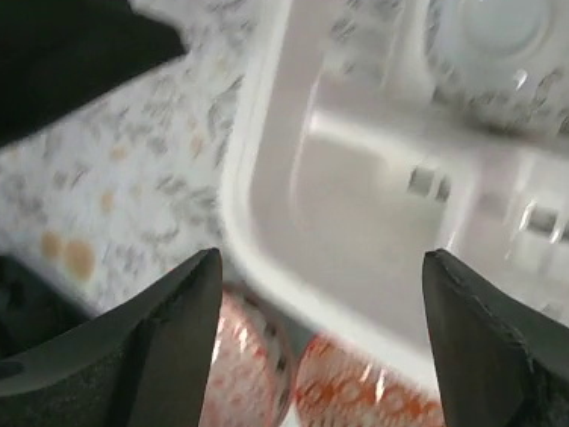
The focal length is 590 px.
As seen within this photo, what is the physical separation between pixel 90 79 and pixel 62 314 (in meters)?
0.415

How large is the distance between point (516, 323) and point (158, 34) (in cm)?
16.4

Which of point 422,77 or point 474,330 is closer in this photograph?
point 474,330

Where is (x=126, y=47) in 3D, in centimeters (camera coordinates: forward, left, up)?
(20.5, 5.4, 5.7)

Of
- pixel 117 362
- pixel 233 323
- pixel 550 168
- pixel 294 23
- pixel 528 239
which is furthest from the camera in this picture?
pixel 233 323

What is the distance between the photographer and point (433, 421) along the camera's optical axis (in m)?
0.392

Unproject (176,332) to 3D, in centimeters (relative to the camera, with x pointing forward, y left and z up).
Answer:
(10.4, 1.8, -2.0)

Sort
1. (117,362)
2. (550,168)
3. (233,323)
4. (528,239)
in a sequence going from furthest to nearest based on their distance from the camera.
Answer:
(233,323) → (528,239) → (550,168) → (117,362)

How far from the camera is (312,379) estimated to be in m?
0.398

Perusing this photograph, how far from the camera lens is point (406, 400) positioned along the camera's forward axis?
40.4 centimetres

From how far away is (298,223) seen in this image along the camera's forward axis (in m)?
0.310

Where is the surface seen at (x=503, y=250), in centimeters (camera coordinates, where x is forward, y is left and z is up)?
(35.6, -13.4, -2.3)

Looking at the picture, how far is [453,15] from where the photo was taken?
1.026ft

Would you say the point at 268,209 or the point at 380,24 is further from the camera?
the point at 380,24

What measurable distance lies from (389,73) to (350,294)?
0.181 m

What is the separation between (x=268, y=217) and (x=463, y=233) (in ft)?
0.314

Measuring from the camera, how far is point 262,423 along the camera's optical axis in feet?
1.276

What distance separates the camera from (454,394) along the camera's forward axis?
0.361 feet

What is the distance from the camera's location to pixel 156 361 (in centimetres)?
9.3

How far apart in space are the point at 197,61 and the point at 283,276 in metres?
0.260

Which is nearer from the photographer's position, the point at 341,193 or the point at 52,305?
the point at 341,193

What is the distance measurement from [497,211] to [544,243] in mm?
46

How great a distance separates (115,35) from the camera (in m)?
0.202
